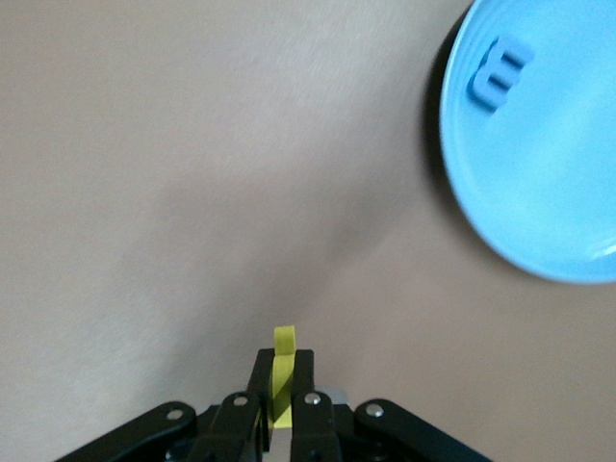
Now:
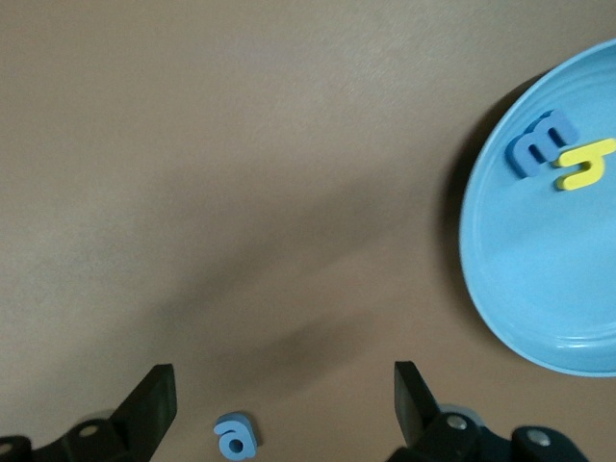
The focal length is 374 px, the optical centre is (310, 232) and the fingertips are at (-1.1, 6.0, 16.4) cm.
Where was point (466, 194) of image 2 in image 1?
[444, 146]
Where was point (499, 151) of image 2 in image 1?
[460, 93]
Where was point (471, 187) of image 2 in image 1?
[445, 136]
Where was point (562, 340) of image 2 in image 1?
[596, 247]
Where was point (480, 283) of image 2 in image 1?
[493, 223]
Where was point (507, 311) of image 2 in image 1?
[531, 239]
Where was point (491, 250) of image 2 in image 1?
[493, 190]
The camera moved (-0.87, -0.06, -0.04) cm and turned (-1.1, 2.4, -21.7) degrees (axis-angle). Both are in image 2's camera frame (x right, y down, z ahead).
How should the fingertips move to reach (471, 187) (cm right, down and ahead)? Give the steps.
Same point in image 1: (445, 136)
Lens distortion: small
With the camera's turn undone = (445, 136) rotated by (1.1, -2.4, 21.7) degrees = (455, 183)
Shift in x = 455 - 471 = -16 px
Pixels from centre = 455 - 310 = 145 px
Depth = (focal length · move right - pixels from centre · move ahead) / shift = (374 · (-0.87) - 145 · (-0.04)) / (-16) = (-325.38 - (-5.8)) / (-16) = -319.58 / (-16) = 20.0 cm
Right of the camera = (x - centre x) · depth / focal length = (471 - 310) · 20.0 / 374 = 8.6 cm
Down from the camera = (y - centre y) · depth / focal length = (187 - 232) · 20.0 / 374 = -2.4 cm
From the fingertips = (right, down, depth) - fingertips = (8.6, -2.4, 20.0) - (-1.1, 6.0, 16.4) = (9.7, -8.4, 3.6) cm
Between the fingers? no
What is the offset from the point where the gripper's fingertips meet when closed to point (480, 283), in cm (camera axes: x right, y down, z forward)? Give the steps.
Same point in image 1: (493, 223)
Lens distortion: small
With the camera's turn undone = (493, 223) rotated by (1.1, -2.4, 21.7) degrees = (466, 280)
Shift in x = 466 - 480 = -14 px
Pixels from centre = 466 - 310 = 156 px
Depth = (focal length · move right - pixels from centre · move ahead) / shift = (374 · (-0.87) - 156 · (-0.04)) / (-14) = (-325.38 - (-6.24)) / (-14) = -319.14 / (-14) = 22.8 cm
Right of the camera = (x - centre x) · depth / focal length = (480 - 310) · 22.8 / 374 = 10.4 cm
Down from the camera = (y - centre y) · depth / focal length = (283 - 232) · 22.8 / 374 = 3.1 cm
From the fingertips = (right, down, depth) - fingertips = (10.4, 3.1, 22.8) - (-1.1, 6.0, 16.4) = (11.5, -2.9, 6.4) cm
Between the fingers? no
